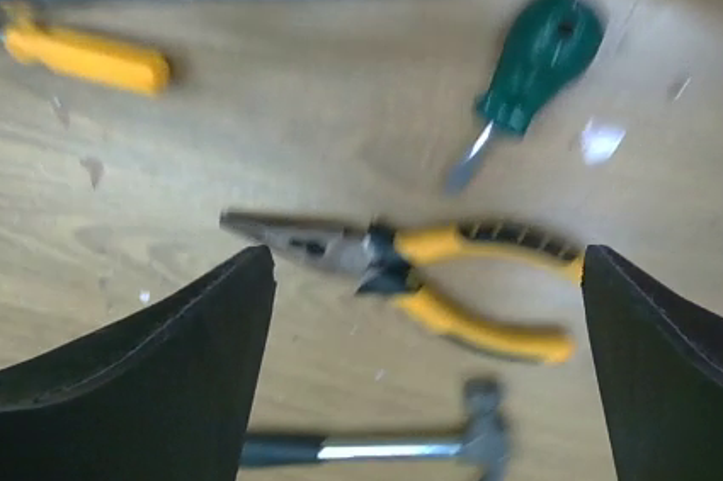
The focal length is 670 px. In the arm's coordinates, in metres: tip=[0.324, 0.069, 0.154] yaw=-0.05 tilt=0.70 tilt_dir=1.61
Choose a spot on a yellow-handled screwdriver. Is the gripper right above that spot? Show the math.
Yellow-handled screwdriver: at (77, 53)
Where the gripper would land: (463, 162)
Offset right in the picture ≈ -0.157 m
Offset up in the picture ≈ 0.048 m
Picture right, in the arm's axes = (cos(yaw), sin(yaw)) = (cos(-0.05), sin(-0.05)) = (0.999, -0.050)
Picture up, in the arm's axes = (-sin(yaw), cos(yaw)) = (0.050, 0.999)
Move = offset right * picture right + offset up * picture up = -0.157 * (0.999, -0.050) + 0.048 * (0.050, 0.999) = (-0.154, 0.056) m
Target = tip + move = (0.324, 0.069) + (-0.154, 0.056) = (0.170, 0.125) m
Length of the move = sqrt((-0.154)^2 + 0.056^2) = 0.164 m
Lined up (within 0.02 m)? 0.164 >= 0.02, so no
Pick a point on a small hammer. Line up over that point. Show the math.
Small hammer: at (480, 444)
Where the gripper would land: (463, 162)
Offset right in the picture ≈ 0.007 m
Offset up in the picture ≈ -0.128 m
Picture right, in the arm's axes = (cos(yaw), sin(yaw)) = (cos(-0.05), sin(-0.05)) = (0.999, -0.050)
Picture up, in the arm's axes = (-sin(yaw), cos(yaw)) = (0.050, 0.999)
Move = offset right * picture right + offset up * picture up = 0.007 * (0.999, -0.050) + (-0.128) * (0.050, 0.999) = (0.001, -0.128) m
Target = tip + move = (0.324, 0.069) + (0.001, -0.128) = (0.325, -0.059) m
Length of the move = sqrt(0.001^2 + (-0.128)^2) = 0.128 m
Lined up before the move (within 0.02 m)? 0.128 >= 0.02, so no
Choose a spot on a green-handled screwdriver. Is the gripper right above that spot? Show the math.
Green-handled screwdriver: at (553, 39)
Where the gripper would land: (463, 162)
Offset right in the picture ≈ 0.036 m
Offset up in the picture ≈ 0.051 m
Picture right, in the arm's axes = (cos(yaw), sin(yaw)) = (cos(-0.05), sin(-0.05)) = (0.999, -0.050)
Picture up, in the arm's axes = (-sin(yaw), cos(yaw)) = (0.050, 0.999)
Move = offset right * picture right + offset up * picture up = 0.036 * (0.999, -0.050) + 0.051 * (0.050, 0.999) = (0.039, 0.049) m
Target = tip + move = (0.324, 0.069) + (0.039, 0.049) = (0.363, 0.118) m
Length of the move = sqrt(0.039^2 + 0.049^2) = 0.063 m
Lined up (within 0.02 m)? 0.063 >= 0.02, so no
